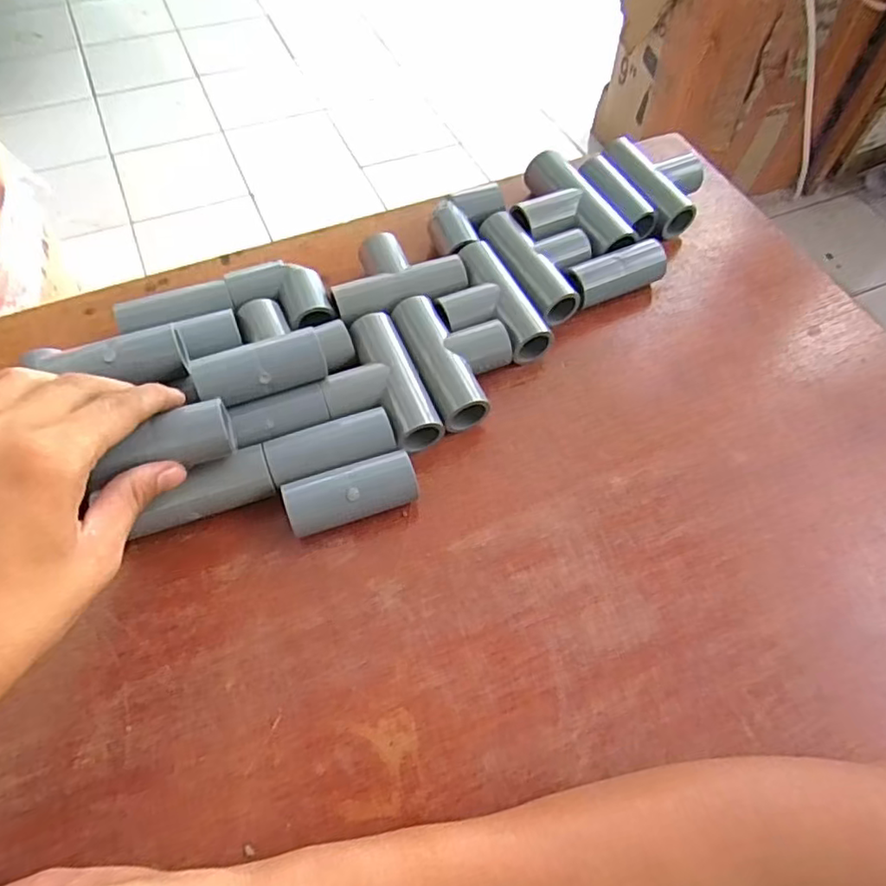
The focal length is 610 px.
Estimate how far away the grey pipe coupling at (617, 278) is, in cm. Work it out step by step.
Edges: (576, 289), (666, 256)
Physical size ≈ 6.5 cm
Size in pixels = √((666 - 576)² + (289 - 256)²) = 96 px
Depth = focal length × physical size / size in pixels = 610 × 6.5 / 96 = 41.3 cm
